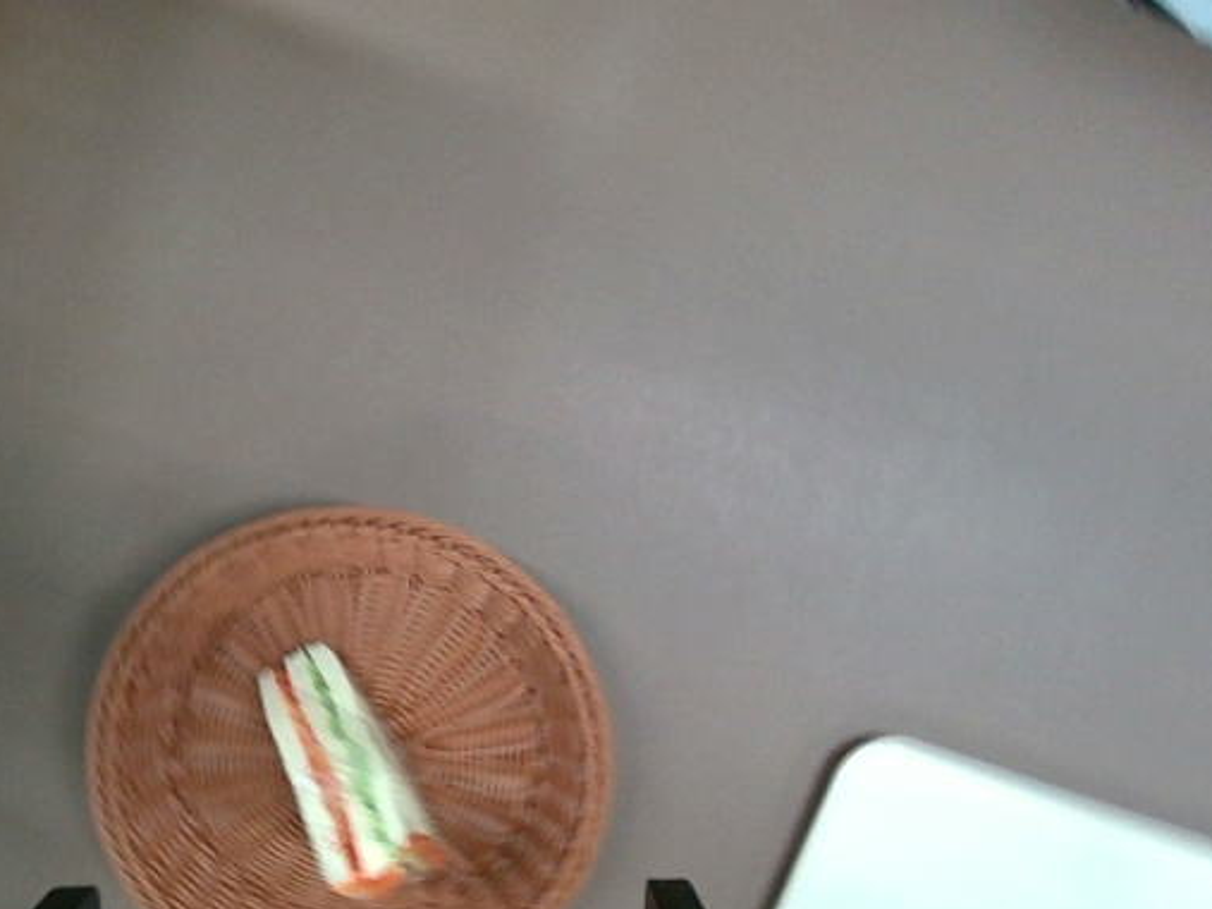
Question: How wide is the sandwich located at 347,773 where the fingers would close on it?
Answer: About 5.5 centimetres across.

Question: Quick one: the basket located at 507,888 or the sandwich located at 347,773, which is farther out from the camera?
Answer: The basket is further away.

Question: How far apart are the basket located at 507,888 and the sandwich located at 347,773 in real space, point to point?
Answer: Around 14.3 centimetres.

